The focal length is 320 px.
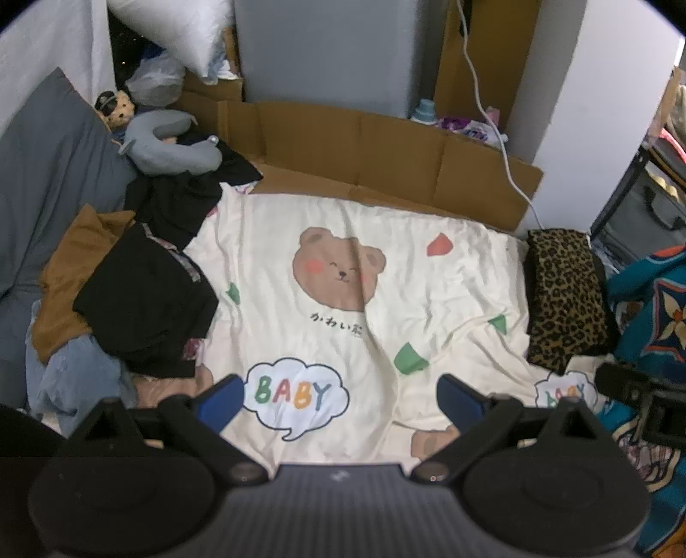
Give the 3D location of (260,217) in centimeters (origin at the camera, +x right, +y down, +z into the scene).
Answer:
(-18.9, -20.6, 72.9)

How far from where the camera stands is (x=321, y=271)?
657 mm

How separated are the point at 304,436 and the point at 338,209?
52.0 cm

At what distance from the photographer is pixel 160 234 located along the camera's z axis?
0.629 meters

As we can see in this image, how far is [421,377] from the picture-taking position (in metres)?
0.539

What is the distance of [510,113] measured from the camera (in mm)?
733

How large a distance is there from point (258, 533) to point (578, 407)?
0.308 feet

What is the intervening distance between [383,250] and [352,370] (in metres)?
0.284

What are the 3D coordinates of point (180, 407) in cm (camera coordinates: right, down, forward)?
(-4.8, 3.2, 8.5)

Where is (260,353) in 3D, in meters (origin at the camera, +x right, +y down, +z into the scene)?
(-0.142, 0.092, 0.559)

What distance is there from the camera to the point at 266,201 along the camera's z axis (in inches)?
29.82

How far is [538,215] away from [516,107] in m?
0.338

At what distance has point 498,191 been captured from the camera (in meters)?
0.677

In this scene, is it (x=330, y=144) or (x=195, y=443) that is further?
(x=330, y=144)

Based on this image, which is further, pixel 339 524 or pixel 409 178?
pixel 409 178

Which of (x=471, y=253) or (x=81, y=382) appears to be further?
(x=471, y=253)

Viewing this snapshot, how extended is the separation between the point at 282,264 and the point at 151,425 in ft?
1.962

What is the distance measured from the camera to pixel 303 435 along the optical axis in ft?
1.582

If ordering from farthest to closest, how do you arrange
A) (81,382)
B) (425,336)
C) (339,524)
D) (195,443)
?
(425,336) > (81,382) > (195,443) > (339,524)

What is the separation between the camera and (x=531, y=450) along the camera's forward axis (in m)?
0.059

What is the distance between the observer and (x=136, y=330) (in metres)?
0.471

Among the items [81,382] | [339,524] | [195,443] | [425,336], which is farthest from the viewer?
[425,336]

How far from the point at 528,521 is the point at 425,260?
2.213 ft
